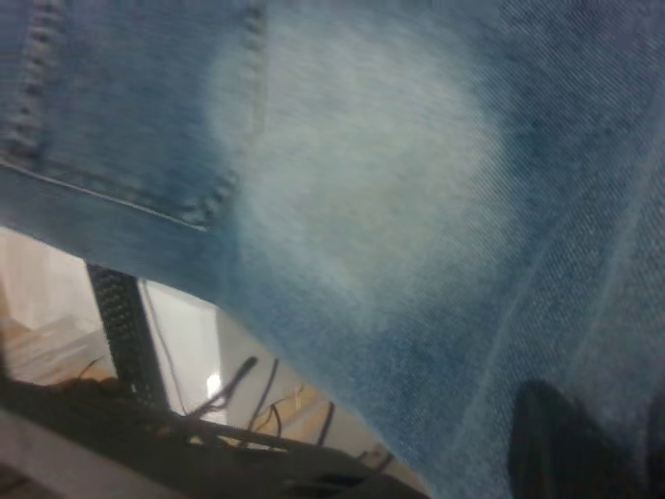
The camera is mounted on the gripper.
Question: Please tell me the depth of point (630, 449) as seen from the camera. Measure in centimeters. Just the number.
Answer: 11.1

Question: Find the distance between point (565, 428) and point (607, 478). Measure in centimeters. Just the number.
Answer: 1.4

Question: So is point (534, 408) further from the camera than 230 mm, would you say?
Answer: No.

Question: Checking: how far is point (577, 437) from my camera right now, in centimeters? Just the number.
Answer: 10.1

